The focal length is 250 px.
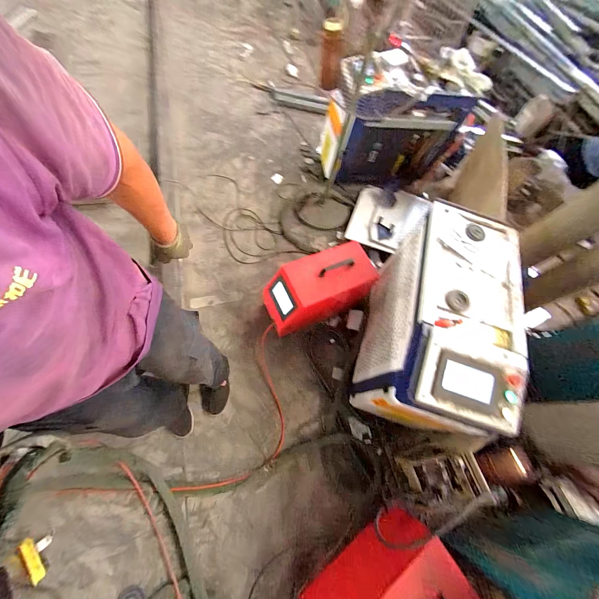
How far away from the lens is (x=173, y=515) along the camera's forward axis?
3.596ft

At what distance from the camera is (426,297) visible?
927 millimetres

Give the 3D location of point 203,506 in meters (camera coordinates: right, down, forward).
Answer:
(-0.435, 0.938, 1.143)

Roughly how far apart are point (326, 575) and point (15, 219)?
145.3cm

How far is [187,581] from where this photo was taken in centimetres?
103.1

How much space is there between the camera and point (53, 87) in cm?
18.8

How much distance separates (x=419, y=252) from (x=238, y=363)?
105.7cm

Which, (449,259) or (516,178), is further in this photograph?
(516,178)

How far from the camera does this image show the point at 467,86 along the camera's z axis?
1486 millimetres

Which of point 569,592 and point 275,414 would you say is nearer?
point 569,592

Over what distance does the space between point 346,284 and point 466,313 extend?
536 mm

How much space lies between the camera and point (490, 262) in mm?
1010

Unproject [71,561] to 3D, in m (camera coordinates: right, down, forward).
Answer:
(-0.914, 1.054, 1.014)

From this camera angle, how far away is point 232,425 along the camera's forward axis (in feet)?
4.177

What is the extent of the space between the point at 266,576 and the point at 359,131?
7.833 ft

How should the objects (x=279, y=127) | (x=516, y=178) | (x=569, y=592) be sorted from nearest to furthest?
1. (x=569, y=592)
2. (x=516, y=178)
3. (x=279, y=127)

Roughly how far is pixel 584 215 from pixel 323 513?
204.0 cm

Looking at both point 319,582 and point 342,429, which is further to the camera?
point 342,429

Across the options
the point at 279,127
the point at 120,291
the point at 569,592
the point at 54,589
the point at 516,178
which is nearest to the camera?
the point at 120,291

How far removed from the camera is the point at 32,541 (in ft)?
3.264

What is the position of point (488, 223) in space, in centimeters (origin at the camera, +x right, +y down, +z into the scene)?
(82.1, -33.3, 109.8)

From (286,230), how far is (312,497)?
5.120 ft

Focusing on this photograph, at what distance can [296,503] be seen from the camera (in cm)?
115.9
